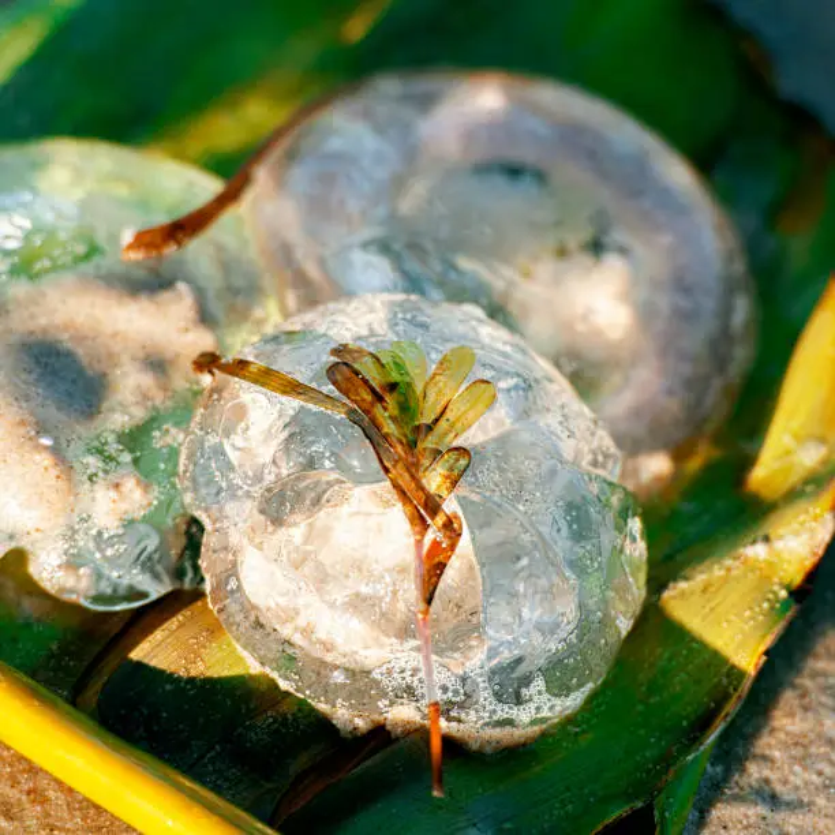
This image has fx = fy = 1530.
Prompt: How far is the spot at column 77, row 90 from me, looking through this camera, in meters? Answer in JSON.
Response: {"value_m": 0.328}

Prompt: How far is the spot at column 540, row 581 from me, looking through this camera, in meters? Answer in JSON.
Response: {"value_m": 0.232}

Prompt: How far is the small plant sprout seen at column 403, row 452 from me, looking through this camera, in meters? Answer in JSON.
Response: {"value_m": 0.222}

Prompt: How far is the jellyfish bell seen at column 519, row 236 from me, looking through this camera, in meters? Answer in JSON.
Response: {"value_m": 0.304}

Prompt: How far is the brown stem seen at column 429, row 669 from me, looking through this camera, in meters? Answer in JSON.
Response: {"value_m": 0.223}

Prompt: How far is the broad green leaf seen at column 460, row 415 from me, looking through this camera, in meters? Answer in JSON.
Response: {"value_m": 0.228}

